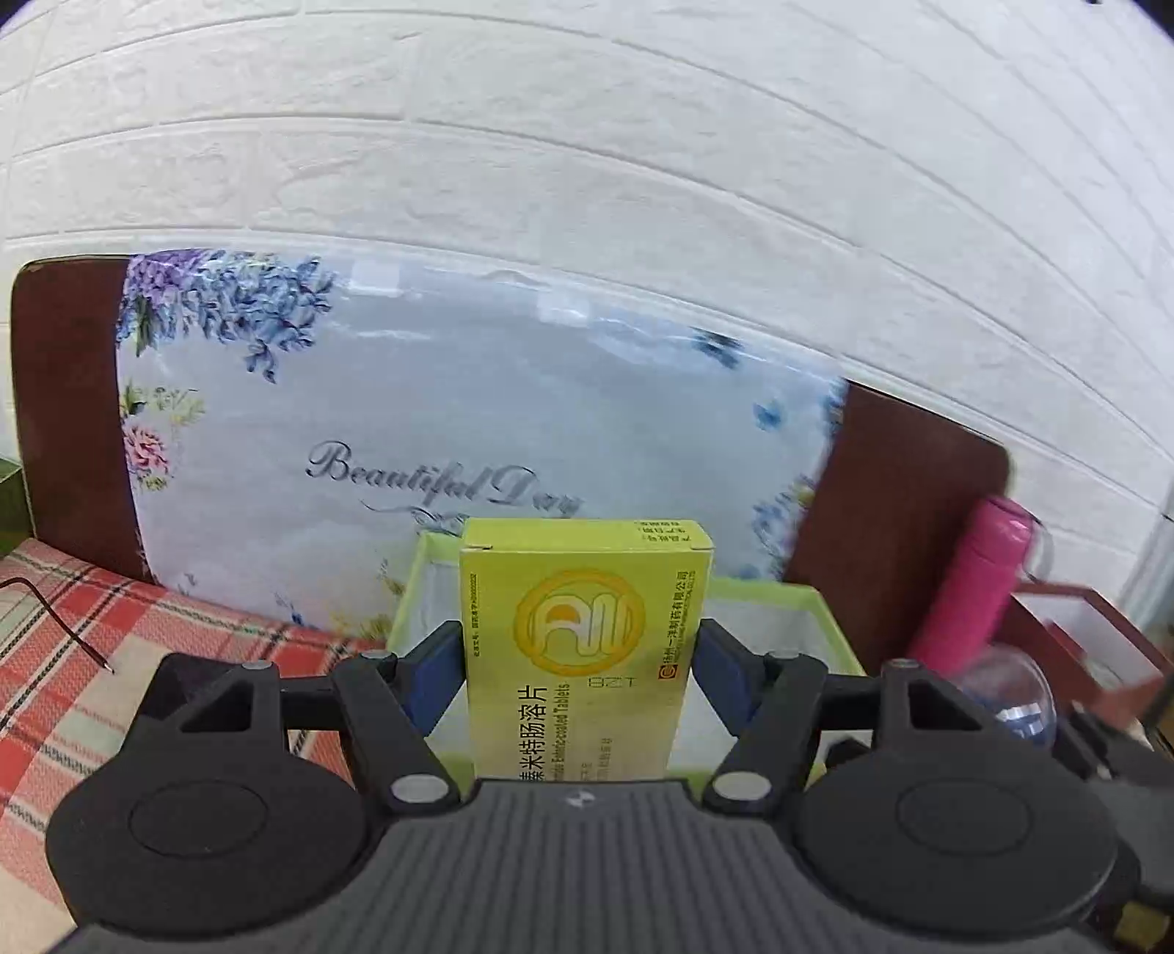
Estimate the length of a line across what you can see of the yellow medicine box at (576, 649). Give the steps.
Real size ≈ 5.8 cm
Endpoints: (464, 649), (692, 651)
Apparent size = √((692 − 464)² + (651 − 649)²) = 228 px
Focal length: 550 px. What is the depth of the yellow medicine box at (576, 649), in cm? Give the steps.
Depth = focal length × real size ÷ apparent size = 550 × 5.8 ÷ 228 = 14.0 cm
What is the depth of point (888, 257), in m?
0.30
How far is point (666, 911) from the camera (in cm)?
4.1
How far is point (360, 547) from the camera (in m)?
0.34
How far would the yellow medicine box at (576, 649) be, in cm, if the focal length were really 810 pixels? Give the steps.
Depth = focal length × real size ÷ apparent size = 810 × 5.8 ÷ 228 = 20.6 cm
